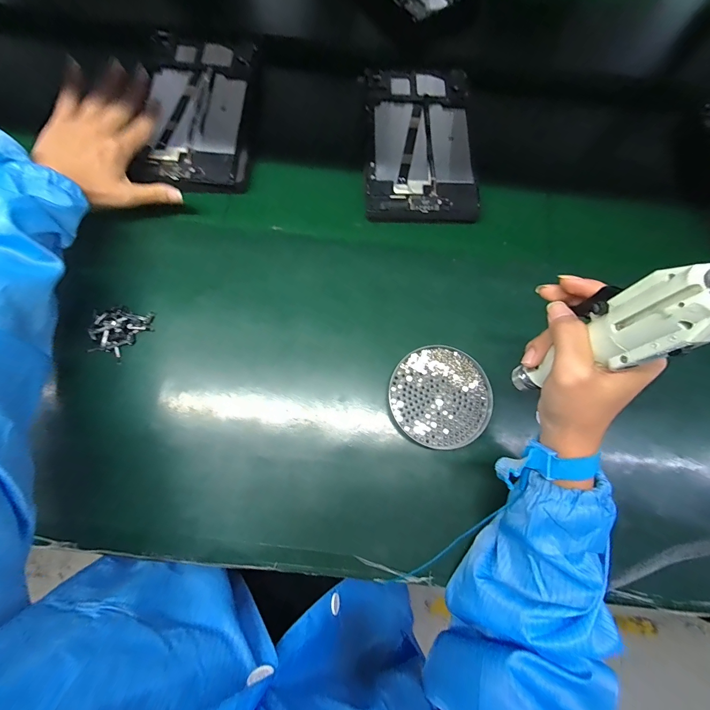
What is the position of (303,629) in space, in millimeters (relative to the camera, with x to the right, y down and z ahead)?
(-49, 262, 316)

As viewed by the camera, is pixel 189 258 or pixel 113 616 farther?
pixel 189 258

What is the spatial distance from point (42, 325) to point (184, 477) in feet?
0.68

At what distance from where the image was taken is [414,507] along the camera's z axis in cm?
36.7

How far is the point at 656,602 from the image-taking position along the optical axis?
338 mm

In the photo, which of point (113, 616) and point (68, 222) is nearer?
point (113, 616)

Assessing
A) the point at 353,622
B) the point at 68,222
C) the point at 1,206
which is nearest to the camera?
the point at 1,206

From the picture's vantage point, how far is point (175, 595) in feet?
0.99

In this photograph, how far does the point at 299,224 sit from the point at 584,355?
372 millimetres

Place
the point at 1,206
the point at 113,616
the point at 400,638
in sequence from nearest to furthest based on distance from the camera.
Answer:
the point at 113,616, the point at 1,206, the point at 400,638

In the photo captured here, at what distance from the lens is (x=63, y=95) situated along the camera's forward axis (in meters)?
0.37

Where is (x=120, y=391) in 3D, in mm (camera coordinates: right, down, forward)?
(-271, 42, 383)

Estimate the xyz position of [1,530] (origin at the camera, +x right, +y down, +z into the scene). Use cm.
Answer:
(-25.2, 12.5, 23.7)

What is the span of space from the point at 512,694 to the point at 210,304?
46.7cm

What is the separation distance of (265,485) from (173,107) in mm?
517

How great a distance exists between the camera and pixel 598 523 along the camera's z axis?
253 mm

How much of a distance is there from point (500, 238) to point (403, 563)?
0.42 meters

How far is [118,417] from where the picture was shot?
0.37 metres

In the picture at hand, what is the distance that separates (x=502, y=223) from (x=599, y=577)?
408mm

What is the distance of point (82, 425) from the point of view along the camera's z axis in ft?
1.21

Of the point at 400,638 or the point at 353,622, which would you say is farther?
the point at 400,638

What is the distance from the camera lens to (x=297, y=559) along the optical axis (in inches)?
13.72

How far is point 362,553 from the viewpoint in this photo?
352mm
